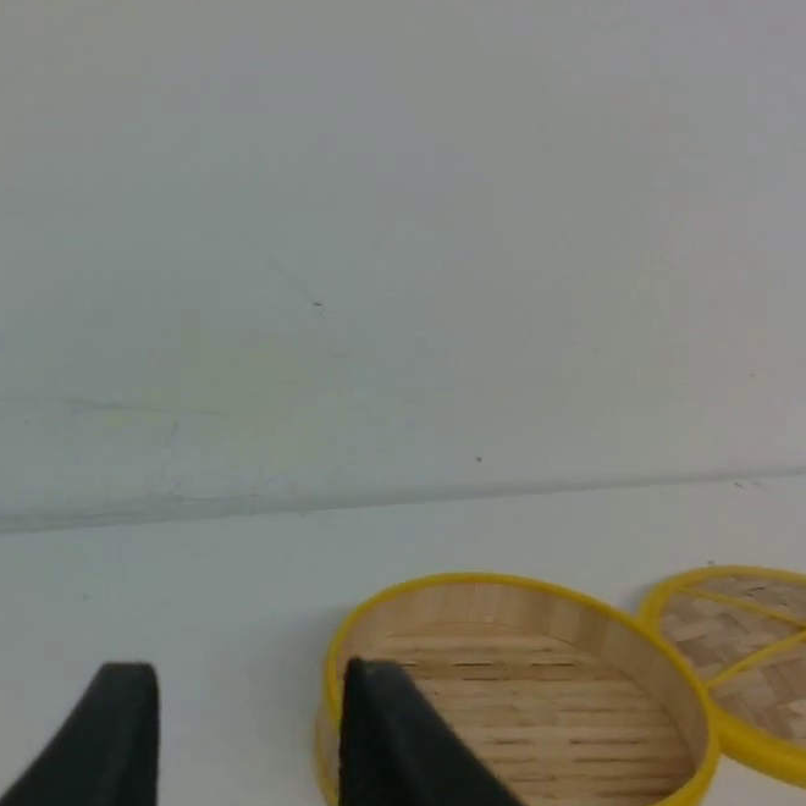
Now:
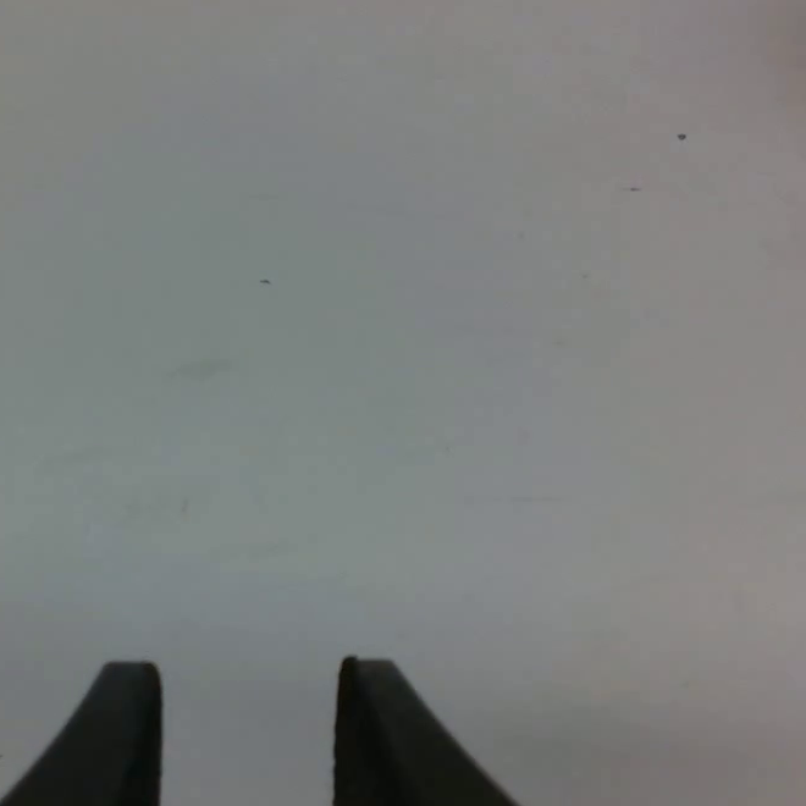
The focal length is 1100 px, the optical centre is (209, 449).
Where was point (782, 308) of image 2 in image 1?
out of view
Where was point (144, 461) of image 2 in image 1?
out of view
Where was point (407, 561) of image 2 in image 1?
out of view
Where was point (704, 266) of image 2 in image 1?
out of view
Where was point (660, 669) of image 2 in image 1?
out of view
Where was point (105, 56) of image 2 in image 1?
out of view
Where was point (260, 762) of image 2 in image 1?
out of view
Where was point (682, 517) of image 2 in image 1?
out of view
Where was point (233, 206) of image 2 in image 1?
out of view
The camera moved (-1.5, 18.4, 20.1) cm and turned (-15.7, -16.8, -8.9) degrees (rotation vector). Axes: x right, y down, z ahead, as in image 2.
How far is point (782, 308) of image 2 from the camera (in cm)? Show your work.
Same point in image 1: out of view, so can't triangulate
Depth ≈ 34.6 cm
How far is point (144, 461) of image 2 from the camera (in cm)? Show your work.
Same point in image 1: out of view, so can't triangulate
Depth ≈ 30.2 cm
